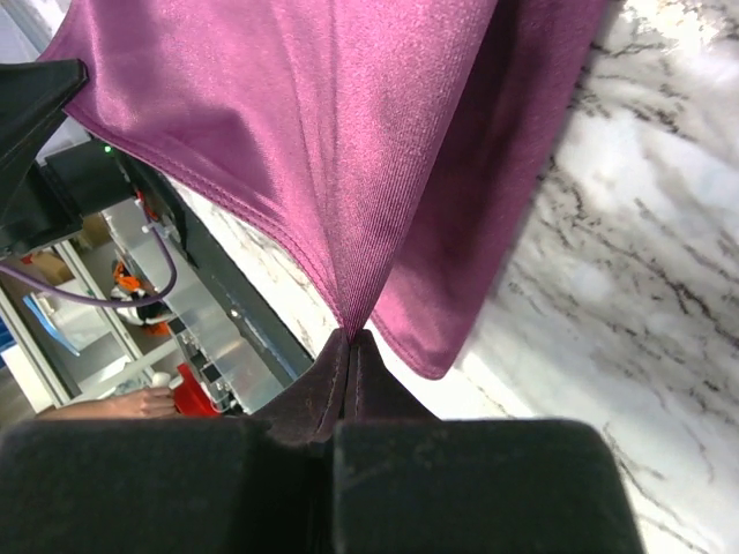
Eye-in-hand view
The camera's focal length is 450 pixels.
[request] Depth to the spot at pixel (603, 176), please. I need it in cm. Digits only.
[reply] 9.4
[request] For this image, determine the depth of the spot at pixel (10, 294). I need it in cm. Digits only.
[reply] 209.8
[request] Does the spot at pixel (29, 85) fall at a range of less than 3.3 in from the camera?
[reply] no
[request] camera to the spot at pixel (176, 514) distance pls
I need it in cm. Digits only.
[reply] 3.0
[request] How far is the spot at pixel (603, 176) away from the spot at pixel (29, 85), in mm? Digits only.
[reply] 238
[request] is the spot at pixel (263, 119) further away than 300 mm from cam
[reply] no
